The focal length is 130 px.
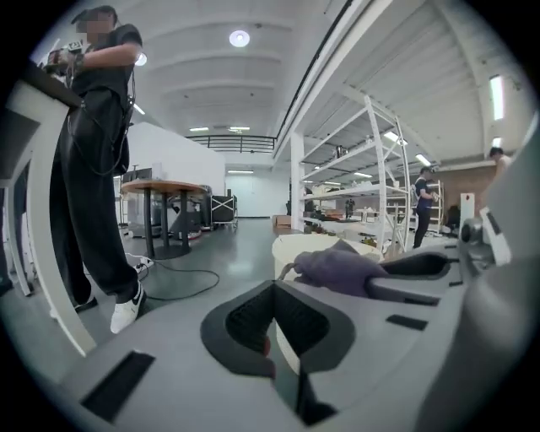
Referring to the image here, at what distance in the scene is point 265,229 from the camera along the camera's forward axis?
10.069 ft

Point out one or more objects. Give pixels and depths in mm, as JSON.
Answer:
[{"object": "cloth", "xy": [337, 271], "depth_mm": 126}]

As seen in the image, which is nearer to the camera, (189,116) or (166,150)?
(166,150)

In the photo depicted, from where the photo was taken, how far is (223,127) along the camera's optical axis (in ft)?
20.728

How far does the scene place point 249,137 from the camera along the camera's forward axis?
517.8 cm

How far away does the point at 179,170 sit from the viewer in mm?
3048

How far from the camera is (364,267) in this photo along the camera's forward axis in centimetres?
12.0

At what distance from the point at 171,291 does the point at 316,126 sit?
389.6 cm

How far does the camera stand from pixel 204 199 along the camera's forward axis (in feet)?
8.541

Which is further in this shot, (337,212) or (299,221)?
(299,221)

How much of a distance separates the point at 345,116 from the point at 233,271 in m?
3.526

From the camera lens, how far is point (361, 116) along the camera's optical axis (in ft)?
3.287

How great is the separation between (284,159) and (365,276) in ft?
16.041

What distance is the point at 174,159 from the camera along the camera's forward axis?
299.5 centimetres

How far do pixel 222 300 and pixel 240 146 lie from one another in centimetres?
581.7

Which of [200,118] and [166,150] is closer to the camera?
[166,150]

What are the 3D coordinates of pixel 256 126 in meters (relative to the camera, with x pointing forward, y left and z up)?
(6.506, 0.897, 5.368)

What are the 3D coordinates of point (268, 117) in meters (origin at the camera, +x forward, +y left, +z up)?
(5.793, 0.141, 5.353)
